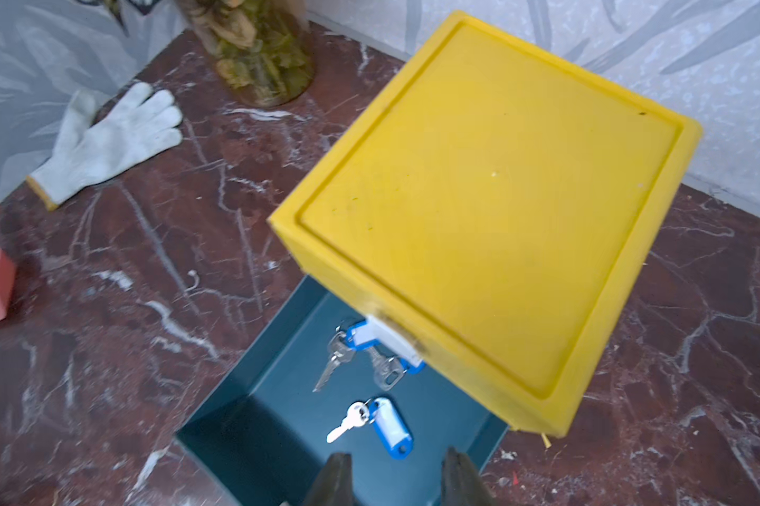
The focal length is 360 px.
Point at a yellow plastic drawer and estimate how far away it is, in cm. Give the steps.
Pixel: (475, 217)
Edges: (333, 147), (631, 286)
Size in pixels = sqrt((631 - 333)^2 + (286 - 147)^2) = 329 px
Physical size: about 18.5 cm
Depth = focal length * physical size / size in pixels = 360 * 18.5 / 329 = 20.2 cm
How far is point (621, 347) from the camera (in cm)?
39.7
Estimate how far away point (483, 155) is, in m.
0.221
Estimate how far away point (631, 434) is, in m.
0.367
